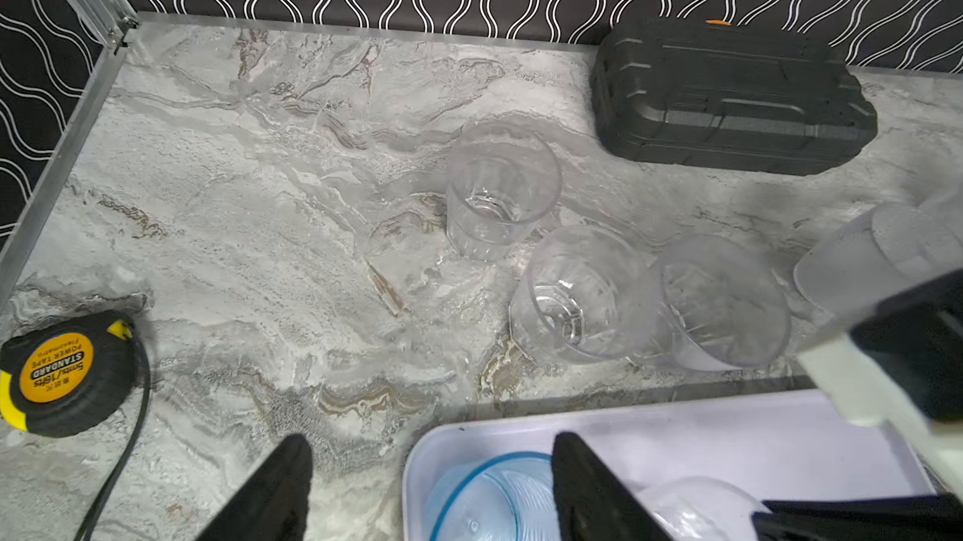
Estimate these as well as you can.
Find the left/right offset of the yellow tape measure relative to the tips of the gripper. Best guess: 23.3 cm left.
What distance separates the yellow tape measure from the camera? 24.8 cm from the camera.
